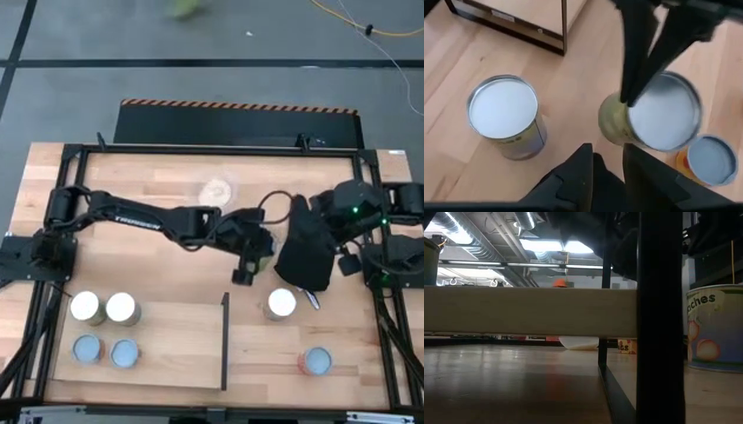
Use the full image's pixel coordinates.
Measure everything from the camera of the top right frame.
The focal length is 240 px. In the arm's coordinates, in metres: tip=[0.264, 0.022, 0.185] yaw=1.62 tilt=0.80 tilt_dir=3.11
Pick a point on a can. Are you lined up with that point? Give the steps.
Can: pixel (663, 112)
Going straight down, the gripper lands at: (581, 203)
Offset right in the image ≈ 0.059 m
Offset up in the image ≈ 0.059 m
Image right, in the arm's axes = (cos(yaw), sin(yaw)) = (cos(1.62), sin(1.62)) = (-0.049, 0.999)
Image up, in the arm's axes = (-sin(yaw), cos(yaw)) = (-0.999, -0.049)
Move = offset right * image right + offset up * image up = 0.059 * (-0.049, 0.999) + 0.059 * (-0.999, -0.049) = (-0.062, 0.056) m
Target = tip + move = (0.264, 0.022) + (-0.062, 0.056) = (0.202, 0.078) m
Length of the move = sqrt((-0.062)^2 + 0.056^2) = 0.084 m
Lined up (within 0.02 m)? 0.084 >= 0.02, so no
